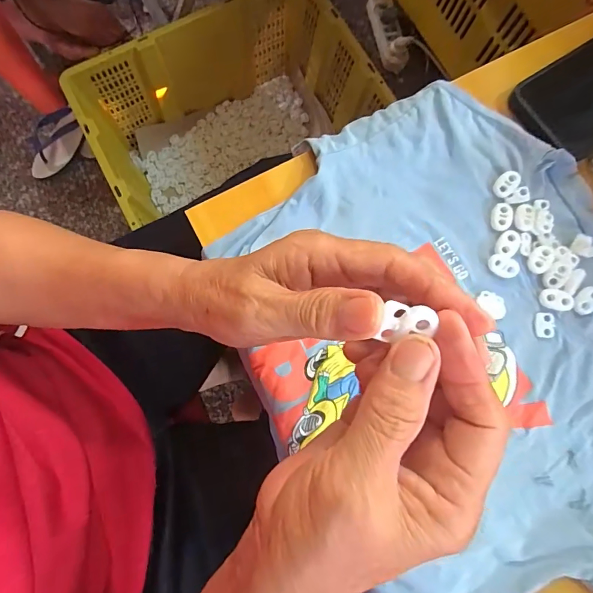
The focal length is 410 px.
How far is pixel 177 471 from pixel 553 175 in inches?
16.41

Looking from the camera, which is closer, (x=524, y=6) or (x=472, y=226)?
(x=472, y=226)

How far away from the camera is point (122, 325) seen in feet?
0.908

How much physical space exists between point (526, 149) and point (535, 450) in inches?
9.01

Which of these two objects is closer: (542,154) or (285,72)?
(542,154)

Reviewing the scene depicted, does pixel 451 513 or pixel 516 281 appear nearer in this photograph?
pixel 451 513

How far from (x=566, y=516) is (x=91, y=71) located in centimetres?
82.4

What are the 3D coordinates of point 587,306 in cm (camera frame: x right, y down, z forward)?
(21.5, 0.6, 32.1)

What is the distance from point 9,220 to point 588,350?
1.418ft

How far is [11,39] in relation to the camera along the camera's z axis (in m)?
0.710

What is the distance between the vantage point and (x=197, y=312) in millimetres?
215

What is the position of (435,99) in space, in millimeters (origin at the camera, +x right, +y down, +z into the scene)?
(114, -165, 339)

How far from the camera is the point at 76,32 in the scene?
83.0 centimetres

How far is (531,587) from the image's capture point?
11.40 inches

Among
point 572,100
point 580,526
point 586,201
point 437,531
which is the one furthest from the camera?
point 572,100

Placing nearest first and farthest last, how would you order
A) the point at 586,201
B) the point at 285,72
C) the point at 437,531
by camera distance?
the point at 437,531
the point at 586,201
the point at 285,72

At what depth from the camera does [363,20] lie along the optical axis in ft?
3.172

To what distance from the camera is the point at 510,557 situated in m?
0.295

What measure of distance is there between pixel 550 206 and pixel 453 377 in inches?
9.32

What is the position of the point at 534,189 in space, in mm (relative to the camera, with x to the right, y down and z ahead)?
(185, -86, 332)

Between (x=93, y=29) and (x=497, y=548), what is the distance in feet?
3.599

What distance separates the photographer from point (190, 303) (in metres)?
0.218

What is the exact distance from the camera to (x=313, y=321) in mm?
177
